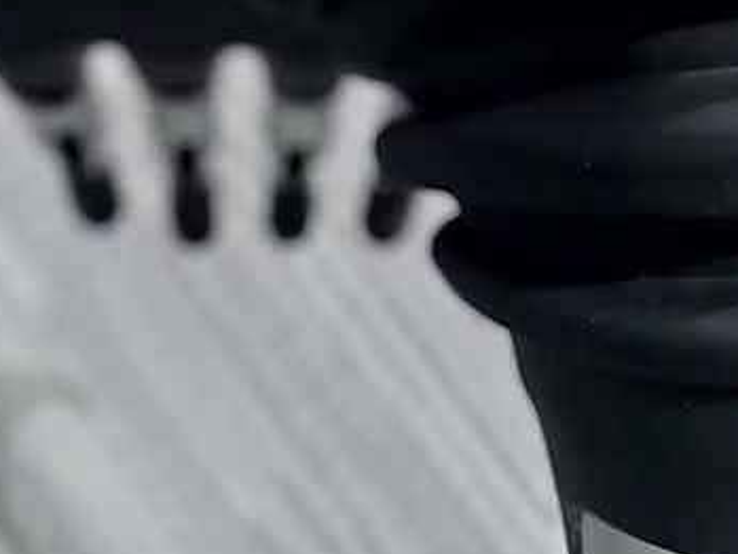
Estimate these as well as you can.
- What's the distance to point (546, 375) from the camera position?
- 3.6 inches.
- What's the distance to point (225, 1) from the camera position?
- 3.6 inches.
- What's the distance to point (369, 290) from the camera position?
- 17.3 inches.
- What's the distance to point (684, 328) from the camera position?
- 2.9 inches.
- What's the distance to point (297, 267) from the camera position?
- 16.5 inches.
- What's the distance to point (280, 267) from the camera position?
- 16.3 inches.
